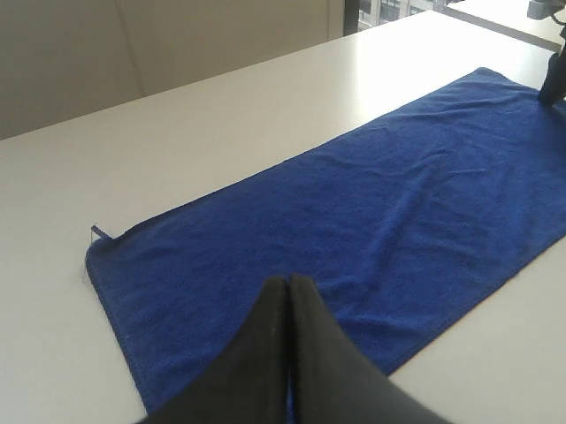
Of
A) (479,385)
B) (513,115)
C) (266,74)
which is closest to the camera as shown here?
(479,385)

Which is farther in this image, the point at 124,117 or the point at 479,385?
the point at 124,117

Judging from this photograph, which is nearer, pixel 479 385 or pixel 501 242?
pixel 479 385

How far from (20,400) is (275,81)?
560 mm

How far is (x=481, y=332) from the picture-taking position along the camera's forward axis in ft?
1.154

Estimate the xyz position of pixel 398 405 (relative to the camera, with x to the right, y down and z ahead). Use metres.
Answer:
(0.017, 0.031, 0.063)

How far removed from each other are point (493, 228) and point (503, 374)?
0.155 metres

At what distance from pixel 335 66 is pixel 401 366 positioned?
1.817 ft

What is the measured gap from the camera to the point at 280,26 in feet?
2.956

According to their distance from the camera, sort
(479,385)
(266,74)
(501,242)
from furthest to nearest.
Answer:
(266,74) → (501,242) → (479,385)

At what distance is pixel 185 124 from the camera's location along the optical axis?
2.095 ft

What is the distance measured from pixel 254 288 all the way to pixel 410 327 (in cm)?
13.7

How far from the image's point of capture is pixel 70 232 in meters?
0.473

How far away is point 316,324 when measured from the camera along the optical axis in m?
0.090

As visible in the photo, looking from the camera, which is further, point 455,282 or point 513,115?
point 513,115

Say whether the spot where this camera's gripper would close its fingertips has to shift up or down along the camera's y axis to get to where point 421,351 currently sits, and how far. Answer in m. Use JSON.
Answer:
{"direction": "down", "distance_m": 0.093}

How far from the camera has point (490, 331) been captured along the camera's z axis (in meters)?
0.352

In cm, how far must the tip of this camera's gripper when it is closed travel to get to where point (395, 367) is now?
25.1

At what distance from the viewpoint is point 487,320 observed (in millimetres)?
360

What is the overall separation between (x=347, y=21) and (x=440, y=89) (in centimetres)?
49.4

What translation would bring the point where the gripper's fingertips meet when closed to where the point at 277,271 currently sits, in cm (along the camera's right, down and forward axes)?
(-0.6, 4.3, 28.9)

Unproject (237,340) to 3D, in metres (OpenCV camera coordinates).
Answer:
(-0.008, 0.029, 0.084)

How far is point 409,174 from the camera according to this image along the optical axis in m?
0.506

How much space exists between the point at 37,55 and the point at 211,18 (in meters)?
0.292

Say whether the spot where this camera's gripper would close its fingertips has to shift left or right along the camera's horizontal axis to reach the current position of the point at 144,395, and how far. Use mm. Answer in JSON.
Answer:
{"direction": "left", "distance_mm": 103}

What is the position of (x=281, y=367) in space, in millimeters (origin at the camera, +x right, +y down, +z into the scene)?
(0, 32, 79)

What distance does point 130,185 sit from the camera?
0.532 m
